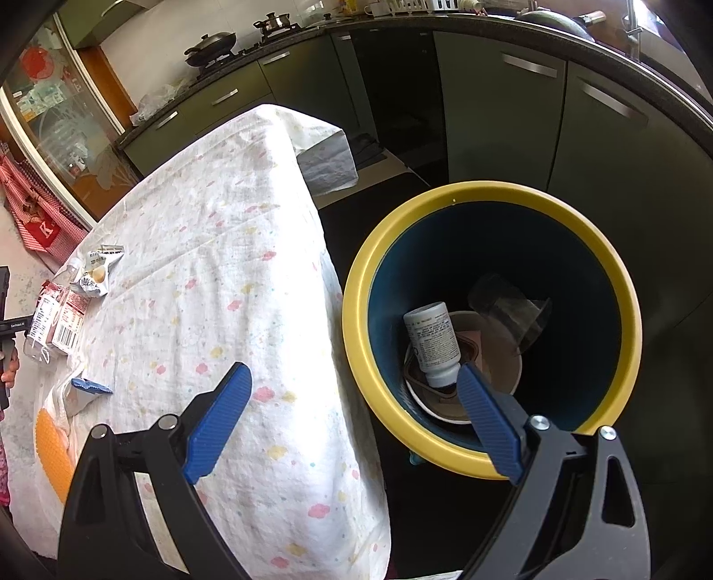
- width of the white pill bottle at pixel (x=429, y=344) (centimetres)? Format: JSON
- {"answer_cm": 4}
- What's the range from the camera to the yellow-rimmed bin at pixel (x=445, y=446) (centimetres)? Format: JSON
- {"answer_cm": 13}
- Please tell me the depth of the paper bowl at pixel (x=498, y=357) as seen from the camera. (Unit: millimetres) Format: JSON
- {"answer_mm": 278}
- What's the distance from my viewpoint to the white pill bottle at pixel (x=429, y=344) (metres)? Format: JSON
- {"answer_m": 0.26}
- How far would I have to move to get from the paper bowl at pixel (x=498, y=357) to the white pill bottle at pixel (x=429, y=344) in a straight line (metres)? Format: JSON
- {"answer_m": 0.10}
